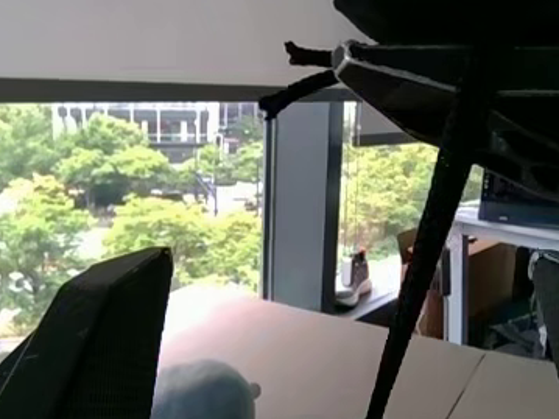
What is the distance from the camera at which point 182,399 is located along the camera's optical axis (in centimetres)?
40.4

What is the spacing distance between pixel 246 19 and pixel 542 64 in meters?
0.691

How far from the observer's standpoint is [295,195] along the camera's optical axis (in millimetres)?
1025

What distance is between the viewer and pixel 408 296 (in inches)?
4.22

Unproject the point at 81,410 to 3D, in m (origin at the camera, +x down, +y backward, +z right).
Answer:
(0.021, -0.065, -0.021)

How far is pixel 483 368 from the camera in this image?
56.1 cm

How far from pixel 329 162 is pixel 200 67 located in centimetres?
35.2

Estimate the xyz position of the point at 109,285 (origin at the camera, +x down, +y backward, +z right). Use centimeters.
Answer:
(1.0, -7.8, -2.1)

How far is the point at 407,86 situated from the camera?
0.317 feet

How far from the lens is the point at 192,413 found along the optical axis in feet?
1.324

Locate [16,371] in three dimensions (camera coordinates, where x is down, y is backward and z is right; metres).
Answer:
(0.017, -0.067, -0.028)

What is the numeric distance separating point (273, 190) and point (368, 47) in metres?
0.943

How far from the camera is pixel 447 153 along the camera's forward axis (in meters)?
0.091

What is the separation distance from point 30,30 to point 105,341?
0.532 m

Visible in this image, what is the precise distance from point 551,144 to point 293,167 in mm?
918

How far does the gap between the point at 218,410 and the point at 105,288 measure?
1.166 feet

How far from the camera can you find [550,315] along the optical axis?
0.097 m

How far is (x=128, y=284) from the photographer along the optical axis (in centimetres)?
8.2
